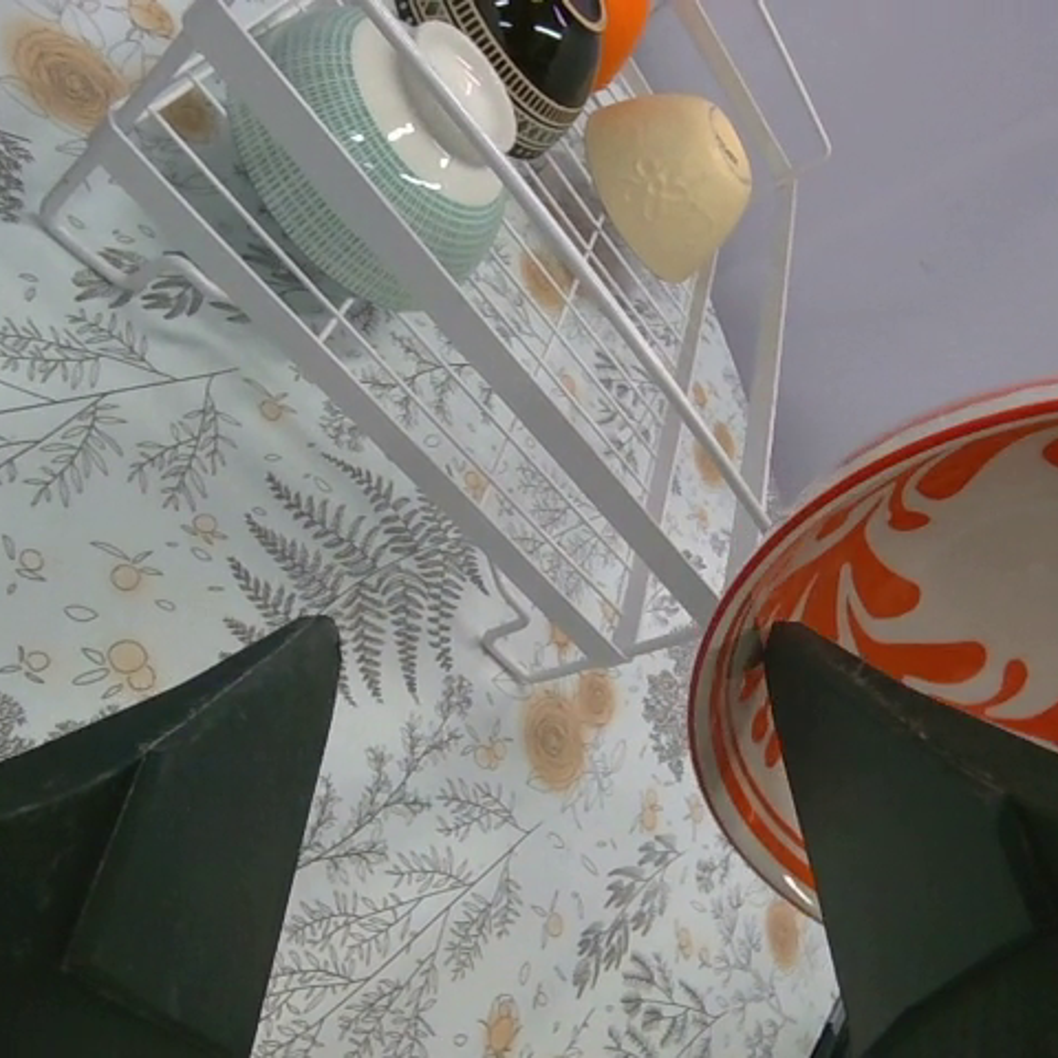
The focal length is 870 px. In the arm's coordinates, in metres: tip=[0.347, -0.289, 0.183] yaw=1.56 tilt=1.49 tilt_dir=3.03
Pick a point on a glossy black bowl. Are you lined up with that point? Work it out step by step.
Glossy black bowl: at (538, 42)
Going straight down, the gripper lands at: (550, 641)
Offset right in the image ≈ 0.047 m
Offset up in the image ≈ 0.321 m
Image right, in the arm's axes = (cos(yaw), sin(yaw)) = (cos(1.56), sin(1.56)) = (0.011, 1.000)
Image up, in the arm's axes = (-sin(yaw), cos(yaw)) = (-1.000, 0.011)
Move = offset right · image right + offset up · image up = 0.047 · (0.011, 1.000) + 0.321 · (-1.000, 0.011) = (-0.320, 0.051) m
Goal = tip + move = (0.347, -0.289) + (-0.320, 0.051) = (0.027, -0.238) m
Distance to move = √((-0.320)² + 0.051²) = 0.324 m
Lined up (within 0.02 m)? 0.324 ≥ 0.02, so no
